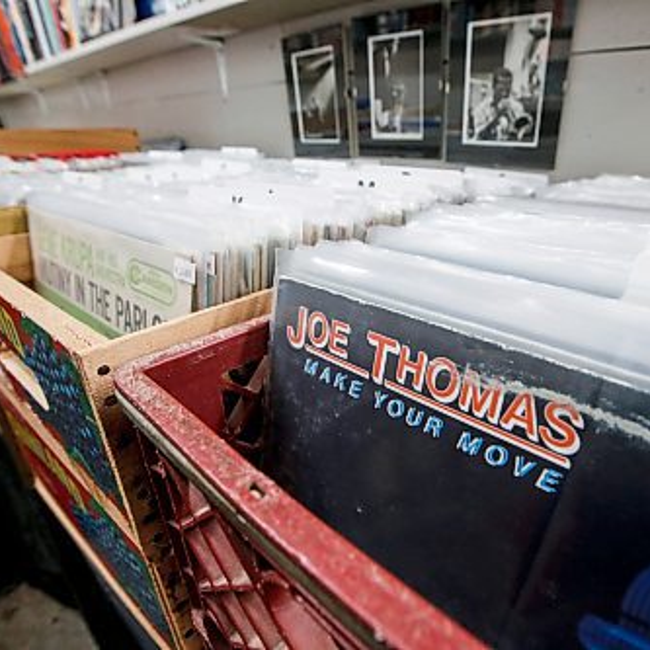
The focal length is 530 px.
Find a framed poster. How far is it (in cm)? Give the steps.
Position in the image: (317, 92)
Edges: (311, 32), (323, 155)
Apparent span = √((323 - 311)² + (155 - 32)²) = 124 px
True span ≈ 35.0 cm
Distance = focal length × true span / apparent span = 530 × 35.0 / 124 = 149.6 cm
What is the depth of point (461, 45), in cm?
116.9
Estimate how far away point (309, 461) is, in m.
0.64
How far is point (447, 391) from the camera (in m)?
0.53
